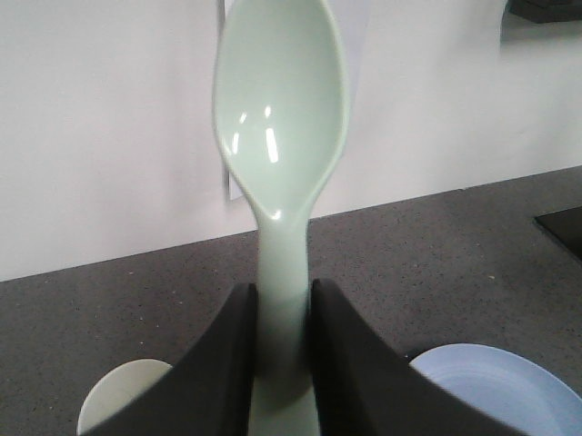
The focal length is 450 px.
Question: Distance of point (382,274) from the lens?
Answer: It's 636 millimeters away.

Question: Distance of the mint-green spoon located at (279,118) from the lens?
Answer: It's 124 millimeters away.

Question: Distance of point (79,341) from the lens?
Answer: It's 543 millimeters away.

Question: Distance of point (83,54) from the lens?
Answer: It's 477 millimeters away.

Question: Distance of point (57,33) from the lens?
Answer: It's 457 millimeters away.

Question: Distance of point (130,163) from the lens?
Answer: It's 568 millimeters away.

